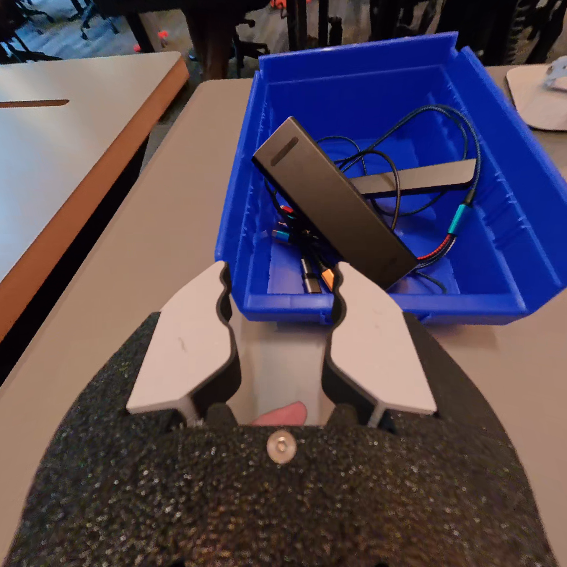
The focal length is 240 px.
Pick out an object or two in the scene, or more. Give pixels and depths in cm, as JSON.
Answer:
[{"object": "blue bin", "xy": [503, 245], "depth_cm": 17.9}, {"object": "teal splitter", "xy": [458, 219], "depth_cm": 20.5}, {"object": "dark grey hub", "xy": [331, 199], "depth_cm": 20.4}]

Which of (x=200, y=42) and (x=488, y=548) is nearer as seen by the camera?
(x=488, y=548)

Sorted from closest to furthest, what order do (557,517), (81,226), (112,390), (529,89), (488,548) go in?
1. (488,548)
2. (112,390)
3. (557,517)
4. (81,226)
5. (529,89)

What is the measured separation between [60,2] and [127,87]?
5.939 metres

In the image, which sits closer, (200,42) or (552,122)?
(552,122)

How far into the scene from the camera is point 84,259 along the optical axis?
0.308 meters

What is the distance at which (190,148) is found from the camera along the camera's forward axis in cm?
38.3

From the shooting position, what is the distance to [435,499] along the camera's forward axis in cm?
4.2

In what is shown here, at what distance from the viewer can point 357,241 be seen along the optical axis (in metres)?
0.205

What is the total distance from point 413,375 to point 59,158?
47.6 cm

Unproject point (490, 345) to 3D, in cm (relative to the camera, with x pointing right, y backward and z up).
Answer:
(17.5, -20.1, -5.2)

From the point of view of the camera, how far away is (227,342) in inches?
3.05

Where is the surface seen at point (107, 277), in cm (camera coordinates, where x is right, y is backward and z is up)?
(-20.6, -27.9, 0.7)

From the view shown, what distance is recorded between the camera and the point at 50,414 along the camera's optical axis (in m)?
0.213

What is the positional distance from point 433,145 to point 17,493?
1.670 feet

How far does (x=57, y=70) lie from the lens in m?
0.476

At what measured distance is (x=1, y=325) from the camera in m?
0.235

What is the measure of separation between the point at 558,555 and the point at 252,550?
234 mm
